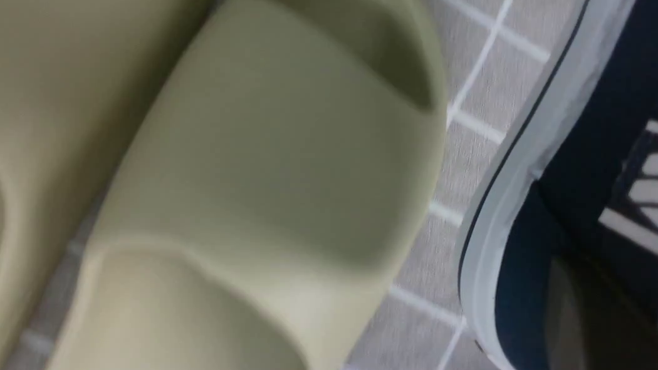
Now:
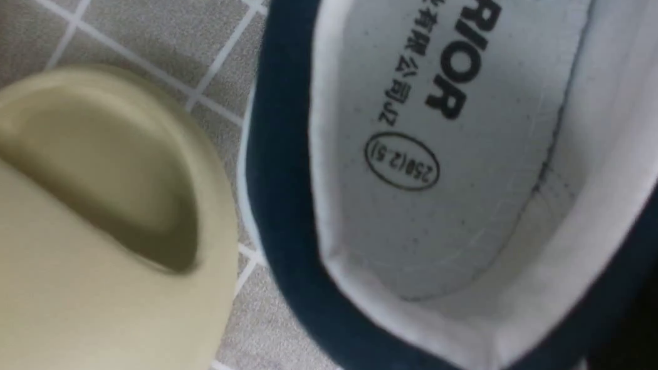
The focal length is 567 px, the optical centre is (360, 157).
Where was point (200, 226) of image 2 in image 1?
[426, 77]
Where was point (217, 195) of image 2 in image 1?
[433, 51]
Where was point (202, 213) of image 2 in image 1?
[425, 66]
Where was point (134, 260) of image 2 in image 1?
[395, 98]
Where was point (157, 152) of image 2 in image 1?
[382, 17]
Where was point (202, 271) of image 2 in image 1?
[432, 113]
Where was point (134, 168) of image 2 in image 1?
[364, 32]
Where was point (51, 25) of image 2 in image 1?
out of view
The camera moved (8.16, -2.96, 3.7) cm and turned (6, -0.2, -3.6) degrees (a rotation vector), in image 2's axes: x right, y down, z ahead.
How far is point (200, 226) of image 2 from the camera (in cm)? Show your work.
In image 1: (426, 77)
Lens distortion: small
Without the rotation = (426, 77) rotated by (-6, 0.2, 3.6) degrees = (430, 141)
Disparity in x = 430 - 200 = 230 px
Pixels from centre = 430 - 360 = 70 px
Depth = (focal length × move right - pixels from centre × move ahead) / disparity = (567 × 8.16 - 70 × 3.7) / 230 = (4626.72 - 259) / 230 = 4367.72 / 230 = 19.0 cm
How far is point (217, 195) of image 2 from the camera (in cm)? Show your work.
In image 1: (433, 51)
Lens distortion: small
Without the rotation = (433, 51) rotated by (-6, 0.2, 3.6) degrees = (439, 116)
Disparity in x = 439 - 217 = 222 px
Pixels from centre = 439 - 360 = 79 px
Depth = (focal length × move right - pixels from centre × move ahead) / disparity = (567 × 8.16 - 79 × 3.7) / 222 = (4626.72 - 292.3) / 222 = 4334.42 / 222 = 19.5 cm
